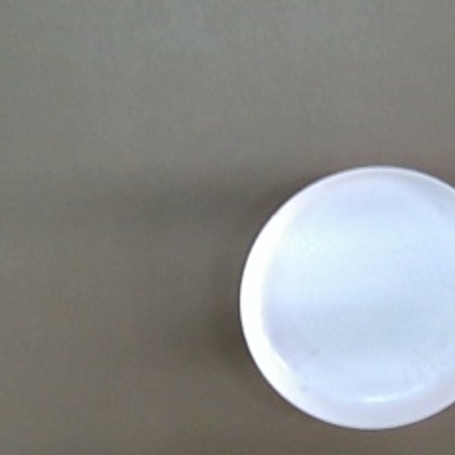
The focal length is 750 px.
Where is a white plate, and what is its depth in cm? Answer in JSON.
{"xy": [377, 283], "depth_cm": 51.8}
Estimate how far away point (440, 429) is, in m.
0.546
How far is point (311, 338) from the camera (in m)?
0.524
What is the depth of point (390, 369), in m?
0.532
